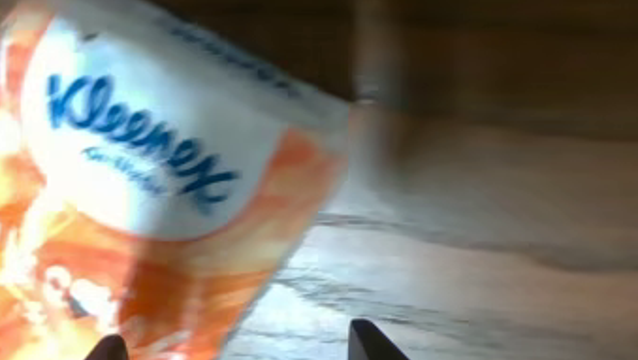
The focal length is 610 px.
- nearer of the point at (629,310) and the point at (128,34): the point at (128,34)
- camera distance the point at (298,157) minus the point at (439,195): -0.026 m
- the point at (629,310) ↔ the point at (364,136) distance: 0.058 m
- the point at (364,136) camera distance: 0.110 m
